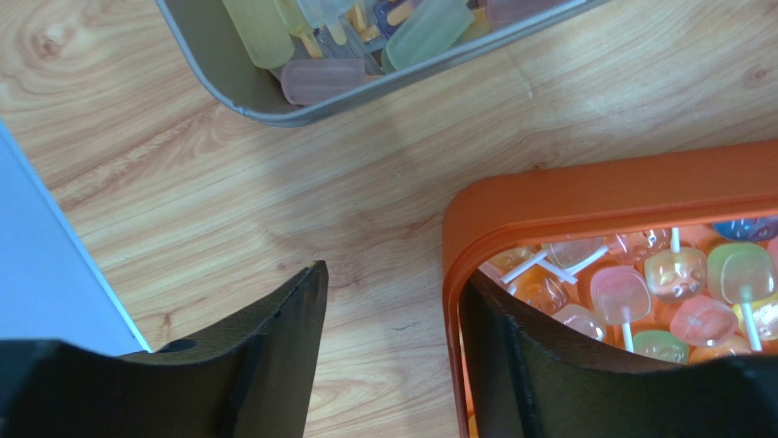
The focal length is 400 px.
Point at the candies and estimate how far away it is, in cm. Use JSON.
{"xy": [620, 292], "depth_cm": 15.4}
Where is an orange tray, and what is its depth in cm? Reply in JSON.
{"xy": [594, 182], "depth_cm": 12.0}
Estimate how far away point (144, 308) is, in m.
0.188
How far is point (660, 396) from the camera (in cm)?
4.1
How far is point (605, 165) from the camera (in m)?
0.137
